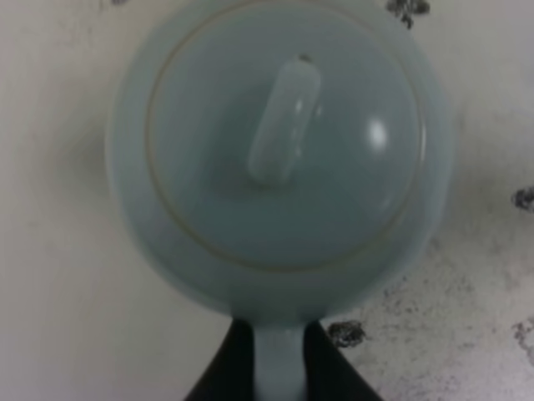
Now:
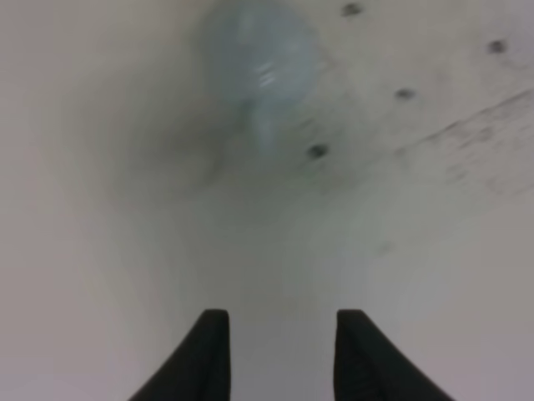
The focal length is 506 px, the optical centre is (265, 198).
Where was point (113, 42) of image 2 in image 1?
out of view
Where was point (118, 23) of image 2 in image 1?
out of view
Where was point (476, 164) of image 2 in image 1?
out of view
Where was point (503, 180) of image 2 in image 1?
out of view
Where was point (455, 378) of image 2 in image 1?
out of view
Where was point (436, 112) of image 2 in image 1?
out of view
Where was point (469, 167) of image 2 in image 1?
out of view
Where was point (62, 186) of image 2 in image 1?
out of view
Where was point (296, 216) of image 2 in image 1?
out of view
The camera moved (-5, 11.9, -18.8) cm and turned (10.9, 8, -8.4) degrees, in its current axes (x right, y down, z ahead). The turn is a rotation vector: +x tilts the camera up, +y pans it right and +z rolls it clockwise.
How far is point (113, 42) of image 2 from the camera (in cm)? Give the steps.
In image 1: out of view, so can't triangulate
Estimated depth ≈ 37.3 cm
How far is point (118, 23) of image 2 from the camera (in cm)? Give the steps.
In image 1: out of view, so can't triangulate
Estimated depth ≈ 37.5 cm
